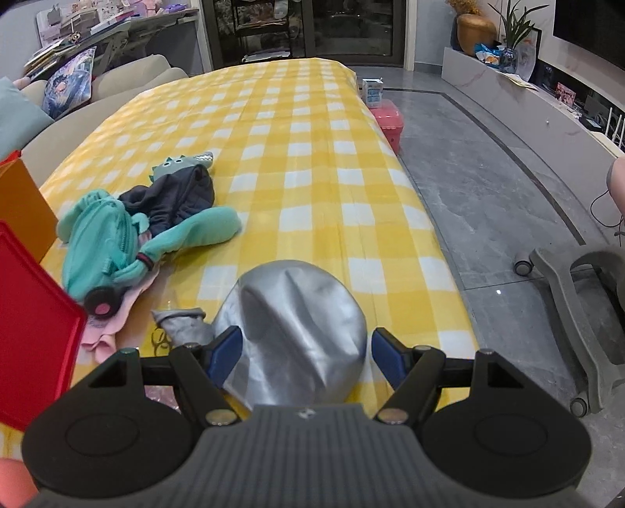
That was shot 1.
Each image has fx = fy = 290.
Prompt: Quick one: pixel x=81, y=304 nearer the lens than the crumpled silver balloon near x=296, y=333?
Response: Nope.

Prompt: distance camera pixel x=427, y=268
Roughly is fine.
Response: 8 inches.

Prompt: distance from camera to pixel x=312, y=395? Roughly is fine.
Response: 5 inches.

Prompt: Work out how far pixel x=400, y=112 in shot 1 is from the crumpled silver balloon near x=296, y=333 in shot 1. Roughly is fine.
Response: 62 inches.

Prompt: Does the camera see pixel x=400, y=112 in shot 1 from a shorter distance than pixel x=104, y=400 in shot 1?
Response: Nope.

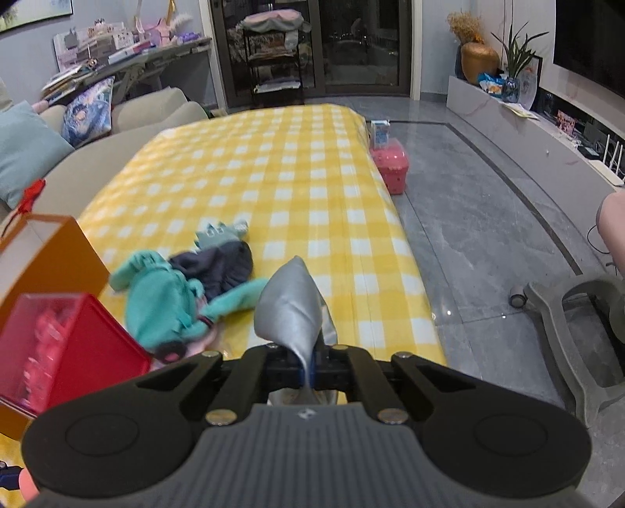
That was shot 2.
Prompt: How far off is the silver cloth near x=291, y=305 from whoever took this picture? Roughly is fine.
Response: 5 inches.

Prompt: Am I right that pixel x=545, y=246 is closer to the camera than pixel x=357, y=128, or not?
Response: Nope.

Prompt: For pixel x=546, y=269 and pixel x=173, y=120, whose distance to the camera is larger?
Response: Pixel x=173, y=120.

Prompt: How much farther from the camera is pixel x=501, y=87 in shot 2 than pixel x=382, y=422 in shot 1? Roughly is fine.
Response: 50 inches.

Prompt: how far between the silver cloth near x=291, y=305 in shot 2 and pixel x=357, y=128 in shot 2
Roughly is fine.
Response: 27 inches.

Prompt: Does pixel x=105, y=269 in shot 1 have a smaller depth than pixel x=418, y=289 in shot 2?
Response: Yep.

